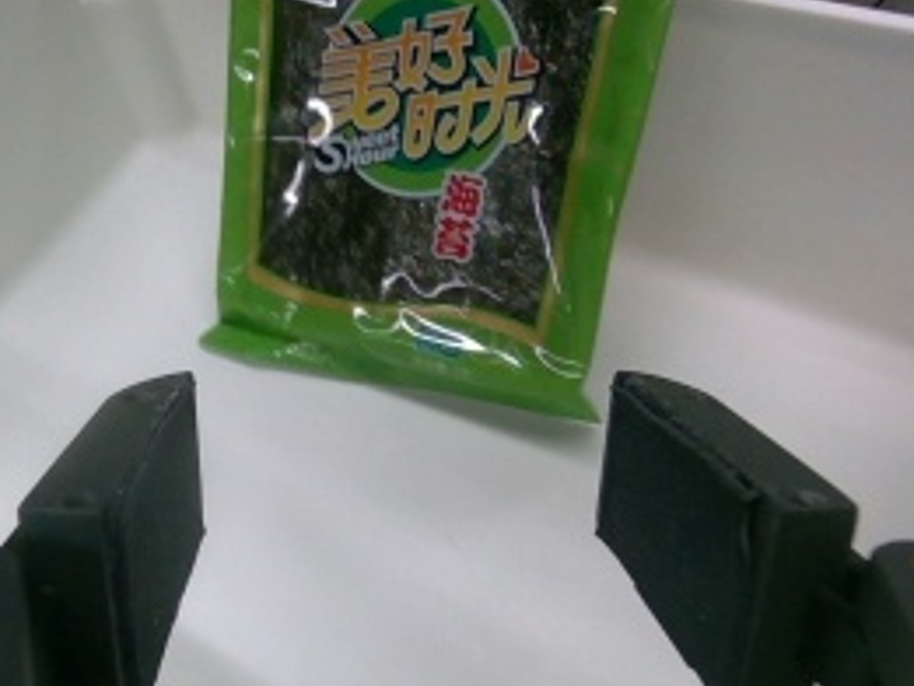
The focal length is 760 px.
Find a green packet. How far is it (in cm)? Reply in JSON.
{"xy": [439, 103], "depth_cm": 18.0}
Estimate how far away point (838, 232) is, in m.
0.190
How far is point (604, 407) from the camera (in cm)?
20.4
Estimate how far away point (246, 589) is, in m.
0.194
